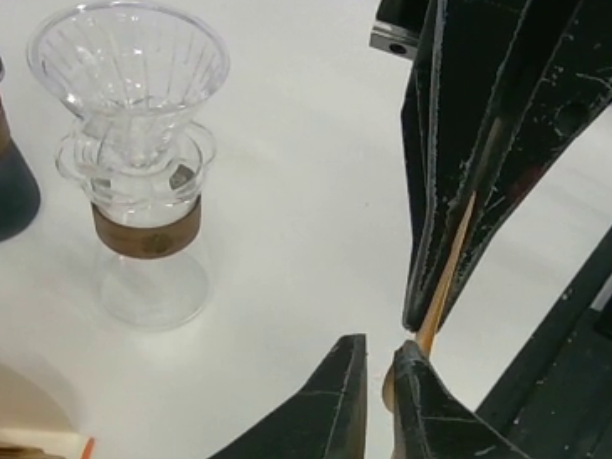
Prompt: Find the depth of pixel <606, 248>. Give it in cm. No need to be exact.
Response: approx. 63 centimetres

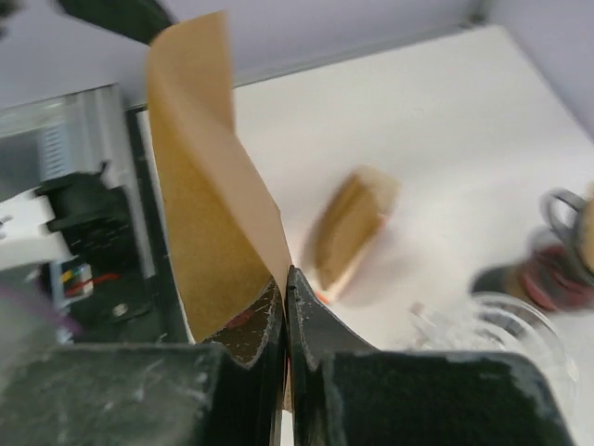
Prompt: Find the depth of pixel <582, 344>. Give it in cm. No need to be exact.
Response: approx. 47 centimetres

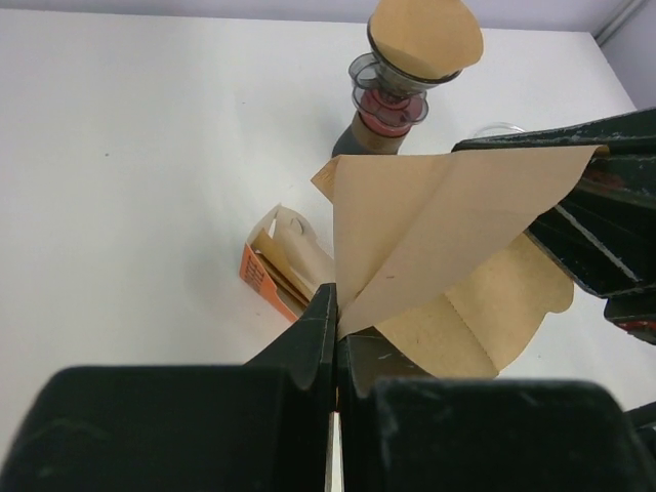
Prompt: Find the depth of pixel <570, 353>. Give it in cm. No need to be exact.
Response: approx. 54 centimetres

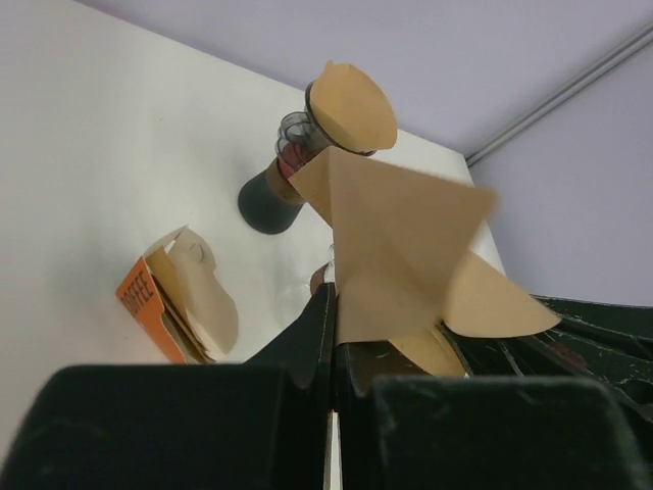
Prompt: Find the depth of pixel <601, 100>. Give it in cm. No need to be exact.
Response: approx. 86 centimetres

